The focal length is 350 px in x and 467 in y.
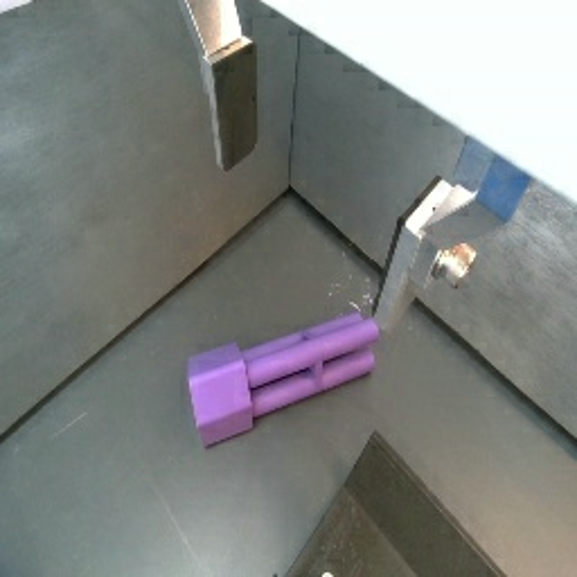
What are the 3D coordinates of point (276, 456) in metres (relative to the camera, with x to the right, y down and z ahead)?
(-0.004, 0.098, 0.278)

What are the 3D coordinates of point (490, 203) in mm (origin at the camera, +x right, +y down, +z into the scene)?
(57, -18, 95)

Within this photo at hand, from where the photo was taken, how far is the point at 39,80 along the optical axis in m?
0.28

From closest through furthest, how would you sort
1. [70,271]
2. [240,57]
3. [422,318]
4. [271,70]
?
[240,57], [70,271], [422,318], [271,70]

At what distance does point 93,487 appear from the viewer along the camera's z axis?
0.27 meters

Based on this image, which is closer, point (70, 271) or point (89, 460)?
point (89, 460)

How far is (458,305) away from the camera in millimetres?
317

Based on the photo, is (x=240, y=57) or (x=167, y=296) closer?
(x=240, y=57)

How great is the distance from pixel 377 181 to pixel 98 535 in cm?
33.2

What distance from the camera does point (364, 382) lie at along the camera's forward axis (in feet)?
1.01

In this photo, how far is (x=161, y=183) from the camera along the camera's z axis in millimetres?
334

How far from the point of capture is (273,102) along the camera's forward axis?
39.4 centimetres

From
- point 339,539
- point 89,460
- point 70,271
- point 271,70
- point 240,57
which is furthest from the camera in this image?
point 271,70

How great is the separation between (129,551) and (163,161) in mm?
246

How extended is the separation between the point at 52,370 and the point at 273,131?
27.9 centimetres

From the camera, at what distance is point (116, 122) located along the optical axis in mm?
312

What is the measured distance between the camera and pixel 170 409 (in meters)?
0.30

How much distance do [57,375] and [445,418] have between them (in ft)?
1.07

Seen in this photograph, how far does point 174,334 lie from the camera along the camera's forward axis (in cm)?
32.9

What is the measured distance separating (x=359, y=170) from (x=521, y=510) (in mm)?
261

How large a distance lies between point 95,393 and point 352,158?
29.9 cm

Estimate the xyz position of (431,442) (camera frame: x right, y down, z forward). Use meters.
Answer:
(0.121, 0.092, 0.282)
